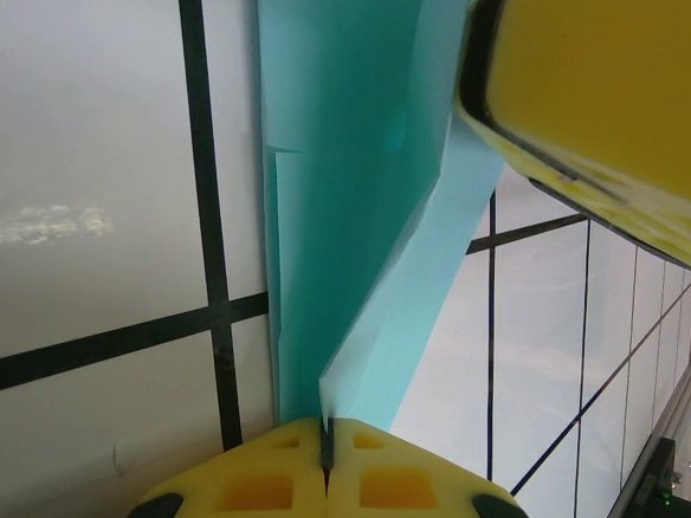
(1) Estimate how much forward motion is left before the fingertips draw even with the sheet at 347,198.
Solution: 22 mm
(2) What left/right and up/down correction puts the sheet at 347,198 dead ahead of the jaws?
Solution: right by 4 mm; up by 44 mm
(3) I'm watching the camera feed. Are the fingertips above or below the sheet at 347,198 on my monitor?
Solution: below
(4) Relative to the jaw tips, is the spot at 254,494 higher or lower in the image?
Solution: lower
